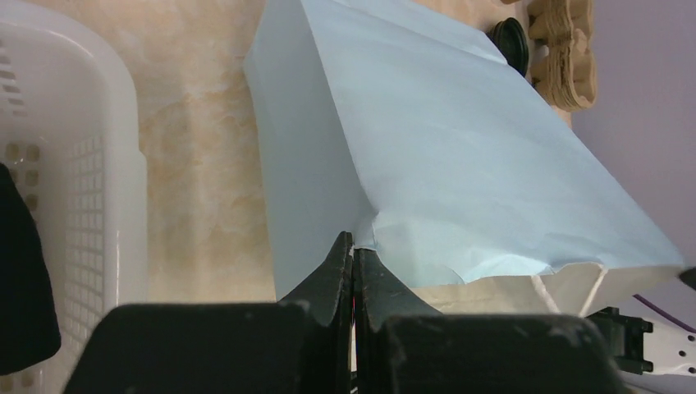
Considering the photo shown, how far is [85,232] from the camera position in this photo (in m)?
0.191

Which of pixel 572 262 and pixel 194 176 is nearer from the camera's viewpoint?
pixel 572 262

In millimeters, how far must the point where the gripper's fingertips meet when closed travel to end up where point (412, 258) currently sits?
32

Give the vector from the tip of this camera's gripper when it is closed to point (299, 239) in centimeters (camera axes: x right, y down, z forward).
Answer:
(-2.7, 0.2, 2.9)

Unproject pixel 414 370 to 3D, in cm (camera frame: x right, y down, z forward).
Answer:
(0.5, 1.5, 3.0)

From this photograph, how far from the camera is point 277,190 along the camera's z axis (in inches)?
7.99

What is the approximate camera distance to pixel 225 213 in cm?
30.1

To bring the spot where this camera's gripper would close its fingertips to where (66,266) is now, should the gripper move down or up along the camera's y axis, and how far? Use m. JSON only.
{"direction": "down", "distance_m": 0.022}

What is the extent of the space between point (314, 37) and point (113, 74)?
100 millimetres

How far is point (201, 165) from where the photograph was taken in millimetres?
291

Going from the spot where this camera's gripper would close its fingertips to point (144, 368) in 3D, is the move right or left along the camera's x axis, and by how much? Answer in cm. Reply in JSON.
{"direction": "left", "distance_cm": 1.8}

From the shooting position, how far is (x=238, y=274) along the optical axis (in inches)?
12.01

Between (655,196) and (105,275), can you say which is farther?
(655,196)

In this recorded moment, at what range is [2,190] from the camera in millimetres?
182

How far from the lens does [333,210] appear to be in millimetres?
151

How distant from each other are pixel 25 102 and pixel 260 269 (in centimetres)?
19.6

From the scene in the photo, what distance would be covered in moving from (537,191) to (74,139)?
25.7 cm

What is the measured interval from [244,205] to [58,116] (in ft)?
0.464

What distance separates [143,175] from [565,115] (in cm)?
74.4

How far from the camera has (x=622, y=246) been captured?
17.2 centimetres

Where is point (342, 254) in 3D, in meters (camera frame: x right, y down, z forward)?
(-0.004, 0.019, 0.117)

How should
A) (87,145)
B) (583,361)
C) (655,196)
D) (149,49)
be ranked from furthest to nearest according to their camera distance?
(655,196) → (149,49) → (87,145) → (583,361)

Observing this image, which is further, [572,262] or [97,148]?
[97,148]

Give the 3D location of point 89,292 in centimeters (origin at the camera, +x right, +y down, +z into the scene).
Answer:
(-14.0, 5.1, 18.6)

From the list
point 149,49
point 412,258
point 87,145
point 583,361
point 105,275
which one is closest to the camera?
point 583,361

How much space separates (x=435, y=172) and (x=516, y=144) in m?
0.077

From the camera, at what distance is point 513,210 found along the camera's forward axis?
0.518ft
